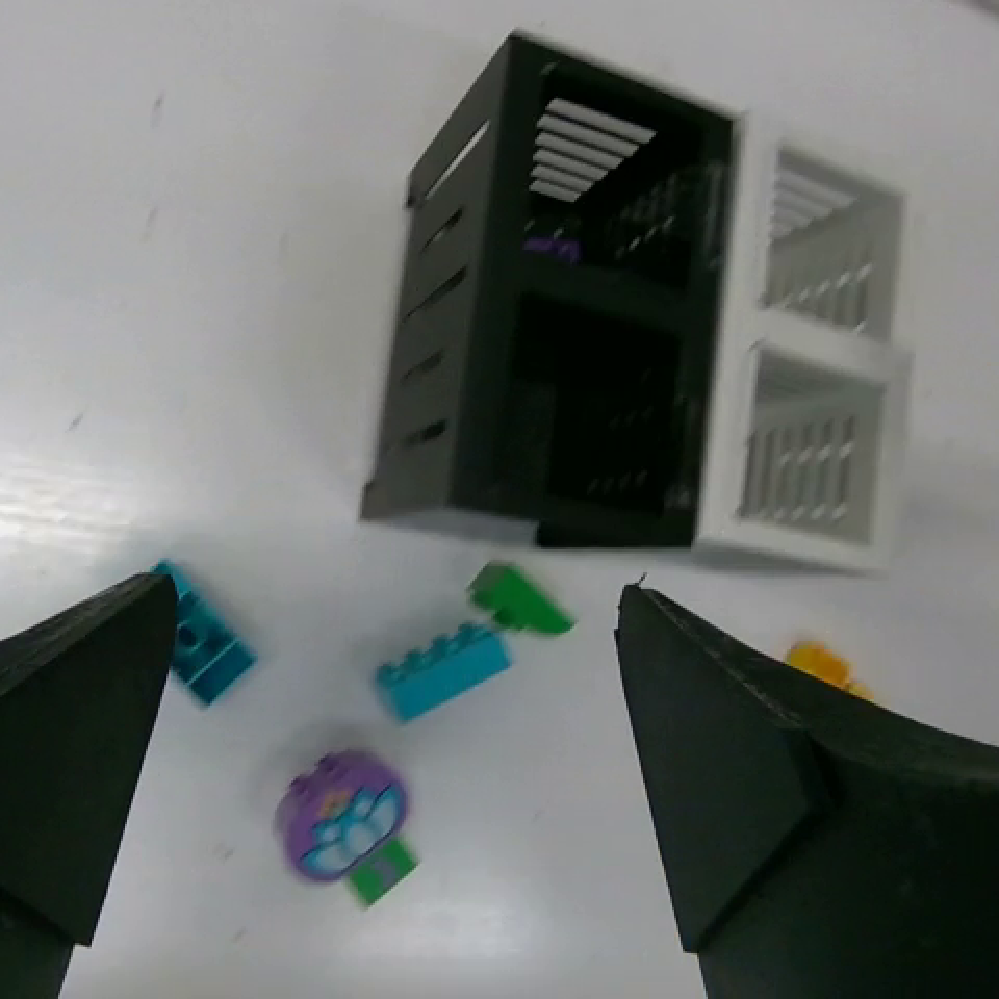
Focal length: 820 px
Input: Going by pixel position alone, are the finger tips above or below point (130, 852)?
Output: The finger tips appear above point (130, 852) in the picture.
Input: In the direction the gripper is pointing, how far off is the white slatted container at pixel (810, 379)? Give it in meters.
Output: About 0.202 meters, forward only.
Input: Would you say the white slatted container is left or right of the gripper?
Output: Pretty sure it's right.
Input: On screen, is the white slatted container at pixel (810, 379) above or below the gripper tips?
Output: In the image, the white slatted container at pixel (810, 379) is above the gripper tips.
